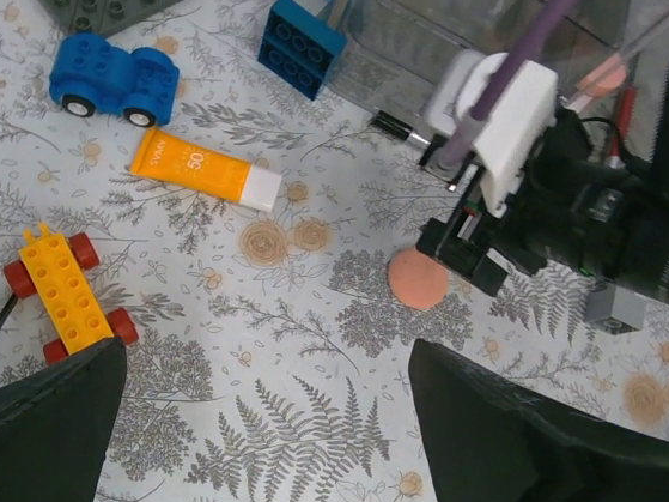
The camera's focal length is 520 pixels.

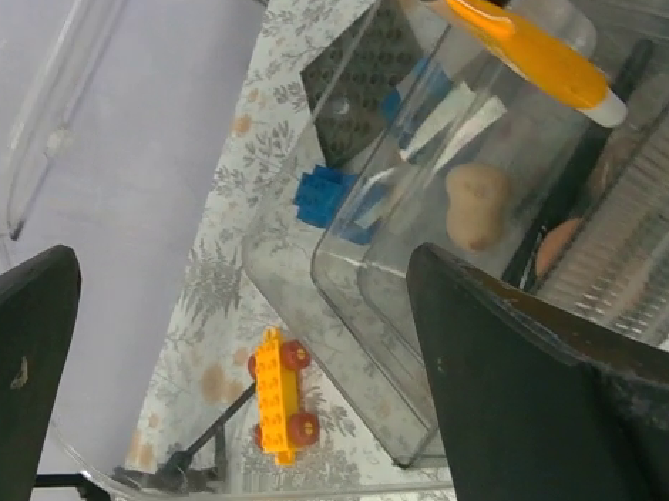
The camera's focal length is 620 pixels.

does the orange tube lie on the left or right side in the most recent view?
right
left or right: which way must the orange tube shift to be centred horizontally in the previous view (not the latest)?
right
